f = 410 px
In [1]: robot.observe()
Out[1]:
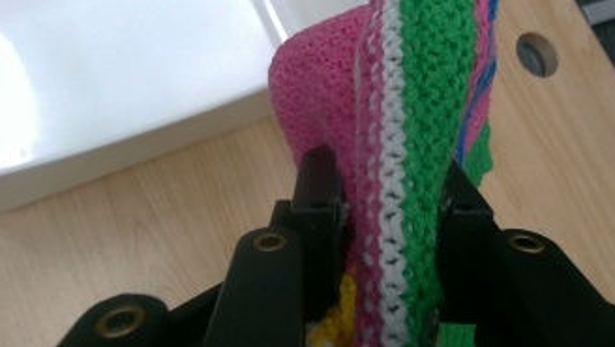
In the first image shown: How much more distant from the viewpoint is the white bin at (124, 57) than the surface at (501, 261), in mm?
about 237 millimeters
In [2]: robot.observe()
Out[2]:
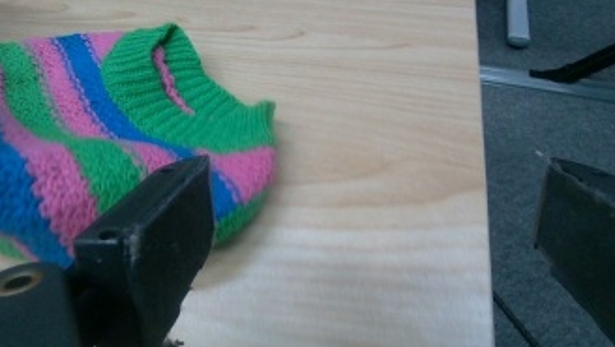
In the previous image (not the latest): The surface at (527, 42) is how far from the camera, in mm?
about 389 millimeters
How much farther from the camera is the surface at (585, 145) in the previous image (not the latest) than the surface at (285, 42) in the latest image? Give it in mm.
122 millimeters
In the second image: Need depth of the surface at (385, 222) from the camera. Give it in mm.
about 164 millimeters
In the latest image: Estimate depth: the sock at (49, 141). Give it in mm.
about 155 millimeters
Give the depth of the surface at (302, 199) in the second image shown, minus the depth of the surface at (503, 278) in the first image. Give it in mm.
107 millimeters
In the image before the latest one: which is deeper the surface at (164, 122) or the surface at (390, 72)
the surface at (164, 122)
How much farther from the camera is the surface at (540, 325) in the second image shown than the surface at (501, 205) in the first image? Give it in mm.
400 millimeters
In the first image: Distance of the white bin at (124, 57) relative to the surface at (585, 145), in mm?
about 413 millimeters
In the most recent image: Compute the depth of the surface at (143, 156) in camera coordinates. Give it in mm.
about 149 millimeters
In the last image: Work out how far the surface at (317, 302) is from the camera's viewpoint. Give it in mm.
about 143 millimeters
